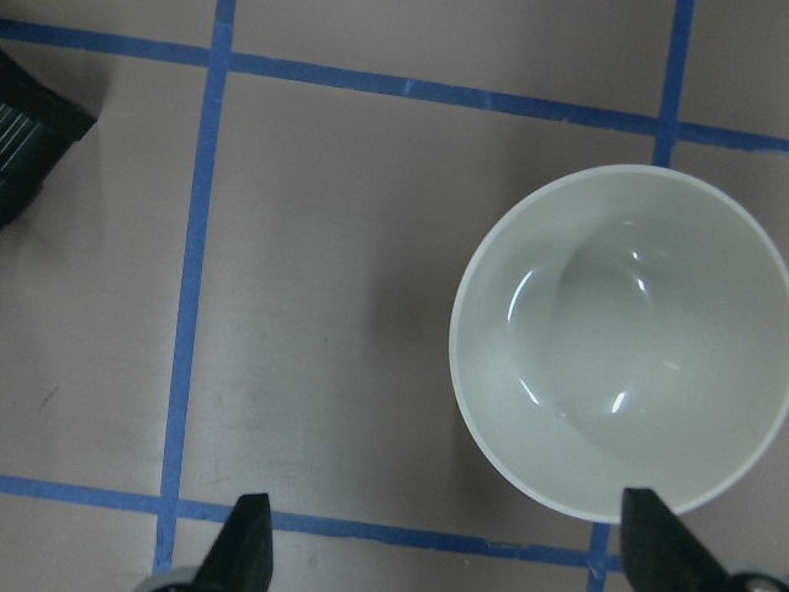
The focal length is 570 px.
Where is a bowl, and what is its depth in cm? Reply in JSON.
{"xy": [620, 323], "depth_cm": 30.9}
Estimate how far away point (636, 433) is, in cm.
28.7
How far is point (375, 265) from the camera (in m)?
0.30
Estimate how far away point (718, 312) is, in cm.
27.6
